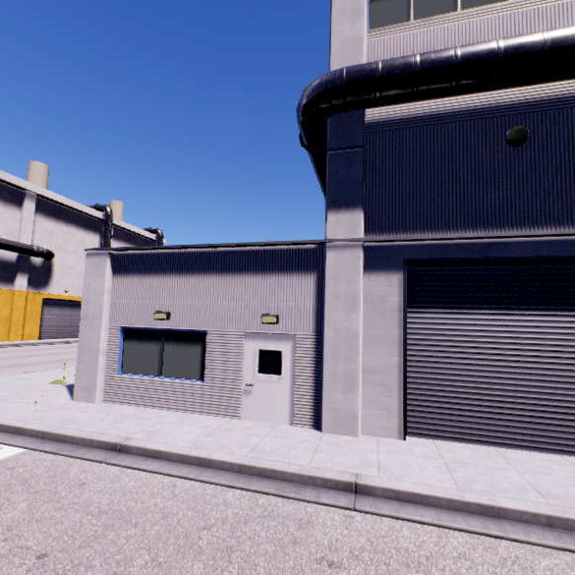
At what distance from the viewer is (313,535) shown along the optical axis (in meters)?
4.39

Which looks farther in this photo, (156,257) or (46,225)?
(46,225)

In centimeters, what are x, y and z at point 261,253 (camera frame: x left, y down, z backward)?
(74, -97, -905)

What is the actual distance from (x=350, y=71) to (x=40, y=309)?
38088 millimetres

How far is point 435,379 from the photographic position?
25.5 ft

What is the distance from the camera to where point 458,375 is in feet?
25.2

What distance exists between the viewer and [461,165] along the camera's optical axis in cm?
796

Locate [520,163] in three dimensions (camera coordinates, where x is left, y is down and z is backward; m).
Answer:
(-5.53, -2.93, -7.63)

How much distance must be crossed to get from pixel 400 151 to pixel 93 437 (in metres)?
10.2

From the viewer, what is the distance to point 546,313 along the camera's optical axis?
7371 millimetres

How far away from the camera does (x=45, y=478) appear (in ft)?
18.5

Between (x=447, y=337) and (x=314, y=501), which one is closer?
(x=314, y=501)

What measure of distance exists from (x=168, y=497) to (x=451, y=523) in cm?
450

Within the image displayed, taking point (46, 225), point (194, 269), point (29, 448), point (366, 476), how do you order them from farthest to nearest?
point (46, 225) > point (194, 269) > point (29, 448) > point (366, 476)

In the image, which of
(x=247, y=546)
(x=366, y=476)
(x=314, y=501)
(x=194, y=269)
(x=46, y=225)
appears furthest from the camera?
(x=46, y=225)

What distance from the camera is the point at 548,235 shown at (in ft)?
23.5

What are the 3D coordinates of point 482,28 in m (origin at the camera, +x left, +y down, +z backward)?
(-4.93, -6.58, -8.23)

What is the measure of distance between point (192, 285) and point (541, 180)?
9366mm

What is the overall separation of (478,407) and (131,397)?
31.7 feet

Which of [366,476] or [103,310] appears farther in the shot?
[103,310]

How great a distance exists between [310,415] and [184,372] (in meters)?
3.98

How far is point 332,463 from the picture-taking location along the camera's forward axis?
6119 millimetres

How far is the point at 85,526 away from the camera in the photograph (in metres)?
4.37
